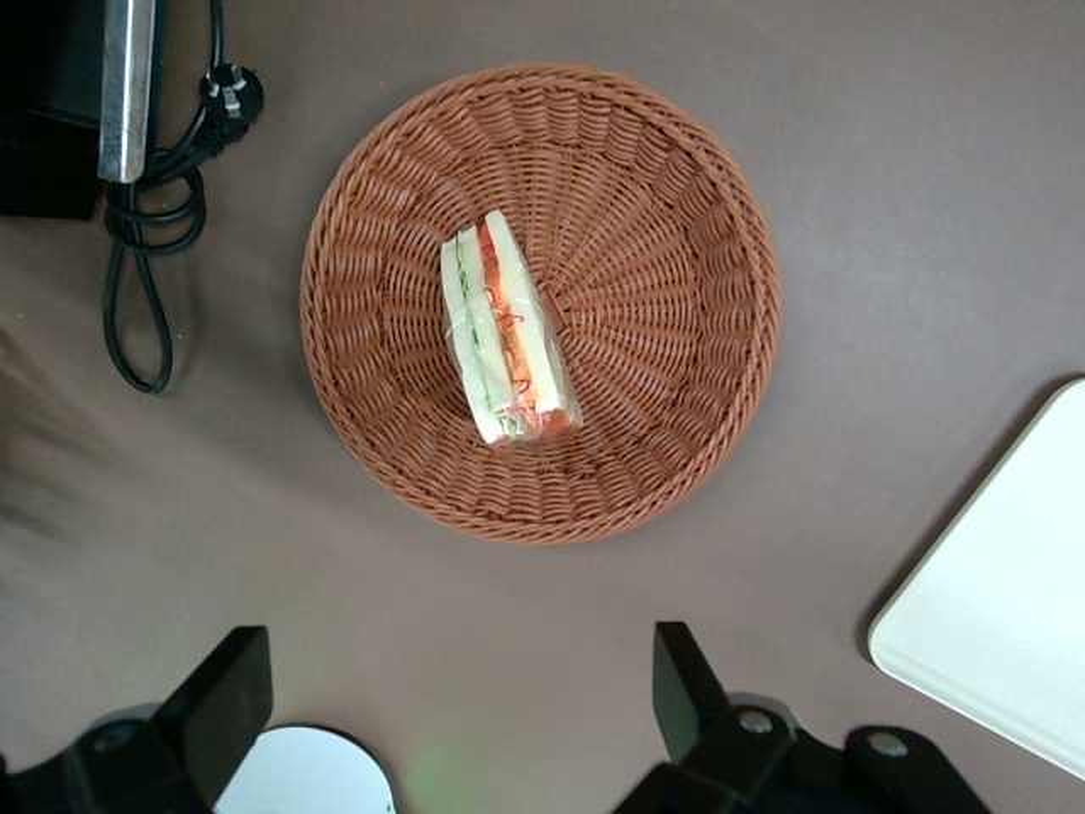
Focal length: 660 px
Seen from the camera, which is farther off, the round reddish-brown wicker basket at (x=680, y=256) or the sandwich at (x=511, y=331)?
round reddish-brown wicker basket
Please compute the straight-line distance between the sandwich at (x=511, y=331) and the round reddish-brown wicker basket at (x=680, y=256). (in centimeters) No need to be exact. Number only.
14
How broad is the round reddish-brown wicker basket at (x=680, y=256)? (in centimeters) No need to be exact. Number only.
29
